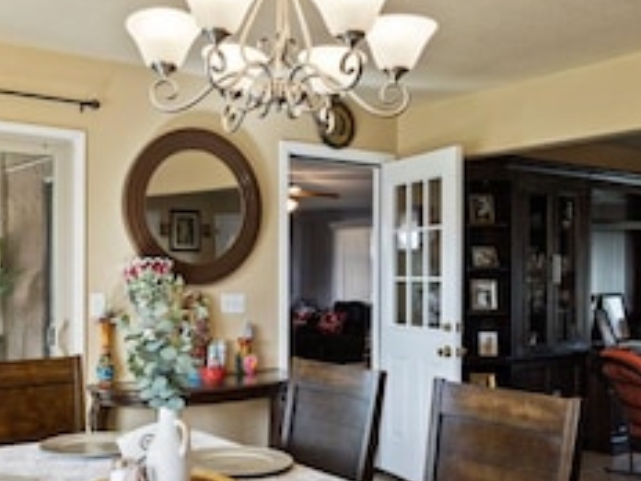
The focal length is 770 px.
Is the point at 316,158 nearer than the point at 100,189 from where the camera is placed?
No

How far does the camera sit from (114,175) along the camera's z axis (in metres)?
3.80

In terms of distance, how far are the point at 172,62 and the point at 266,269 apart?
8.23ft

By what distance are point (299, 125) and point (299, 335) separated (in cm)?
310

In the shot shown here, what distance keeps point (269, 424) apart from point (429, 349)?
1.00 meters

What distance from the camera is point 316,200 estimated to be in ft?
28.6

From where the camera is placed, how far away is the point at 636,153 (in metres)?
6.67

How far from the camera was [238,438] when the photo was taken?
13.7 ft

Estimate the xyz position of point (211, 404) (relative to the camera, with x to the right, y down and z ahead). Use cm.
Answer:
(-58, 85, 390)

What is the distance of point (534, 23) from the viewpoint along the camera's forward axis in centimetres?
339

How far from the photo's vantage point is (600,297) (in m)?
6.17

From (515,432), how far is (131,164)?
2.54 meters

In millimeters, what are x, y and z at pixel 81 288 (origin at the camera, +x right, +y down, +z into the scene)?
(-1173, 239, 3662)

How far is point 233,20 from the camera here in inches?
69.5

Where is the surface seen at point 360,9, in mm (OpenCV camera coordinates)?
(80, -513, 1784)

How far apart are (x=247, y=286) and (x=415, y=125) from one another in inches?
61.5

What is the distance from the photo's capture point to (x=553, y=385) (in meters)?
5.46

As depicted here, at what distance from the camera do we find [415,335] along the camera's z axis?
4.53 metres

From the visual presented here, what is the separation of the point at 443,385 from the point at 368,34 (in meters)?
0.96
